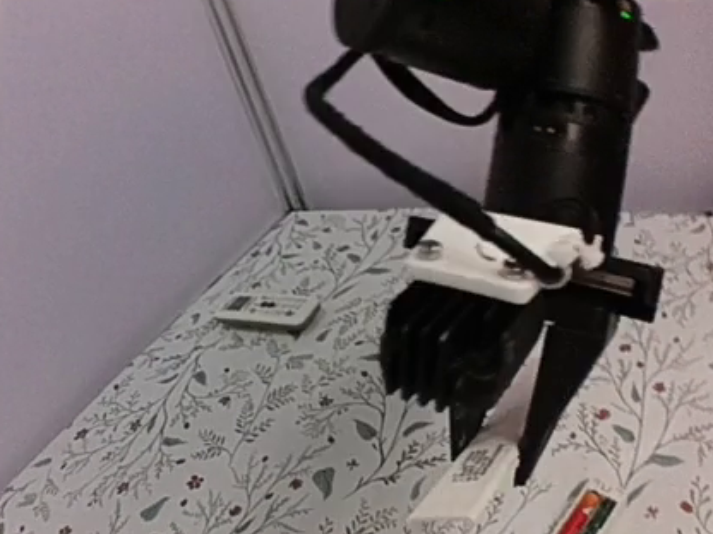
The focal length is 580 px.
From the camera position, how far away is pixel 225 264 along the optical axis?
0.879m

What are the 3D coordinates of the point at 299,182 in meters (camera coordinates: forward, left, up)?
(0.965, 0.095, 0.141)

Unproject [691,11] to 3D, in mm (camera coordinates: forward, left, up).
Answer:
(555, -387, 293)

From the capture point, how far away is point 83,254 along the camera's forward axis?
665 millimetres

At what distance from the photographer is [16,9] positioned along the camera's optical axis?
1.859 ft

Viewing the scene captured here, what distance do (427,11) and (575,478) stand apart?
0.346m

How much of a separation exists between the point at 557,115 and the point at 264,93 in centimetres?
75.3

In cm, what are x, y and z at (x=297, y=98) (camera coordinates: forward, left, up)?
(86.7, 8.7, 25.8)

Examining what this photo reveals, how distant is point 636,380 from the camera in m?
0.443

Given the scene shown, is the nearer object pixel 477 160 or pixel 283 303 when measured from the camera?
pixel 283 303

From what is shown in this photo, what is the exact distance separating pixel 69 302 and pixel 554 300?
0.617 meters

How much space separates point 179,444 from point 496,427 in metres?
0.394

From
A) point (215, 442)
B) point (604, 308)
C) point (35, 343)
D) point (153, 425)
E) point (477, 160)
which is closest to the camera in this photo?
point (604, 308)

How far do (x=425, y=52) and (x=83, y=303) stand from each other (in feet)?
2.021

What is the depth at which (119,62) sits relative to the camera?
0.704 meters

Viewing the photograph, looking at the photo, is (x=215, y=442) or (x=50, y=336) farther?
(x=50, y=336)

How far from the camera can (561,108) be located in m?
0.198

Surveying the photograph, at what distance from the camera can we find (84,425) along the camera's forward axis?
1.960 feet

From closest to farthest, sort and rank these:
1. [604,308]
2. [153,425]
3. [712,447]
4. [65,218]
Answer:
[604,308]
[712,447]
[153,425]
[65,218]

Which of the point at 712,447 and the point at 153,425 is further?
the point at 153,425

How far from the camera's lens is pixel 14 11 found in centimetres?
56.5

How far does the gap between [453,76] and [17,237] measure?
57.6 centimetres

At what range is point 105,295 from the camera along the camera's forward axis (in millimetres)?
693
